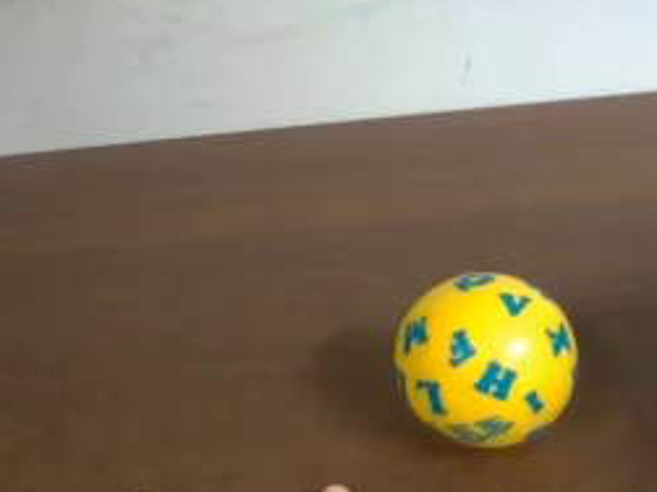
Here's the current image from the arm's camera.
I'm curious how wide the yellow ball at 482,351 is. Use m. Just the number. 0.064
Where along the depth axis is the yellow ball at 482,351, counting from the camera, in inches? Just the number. 11.7
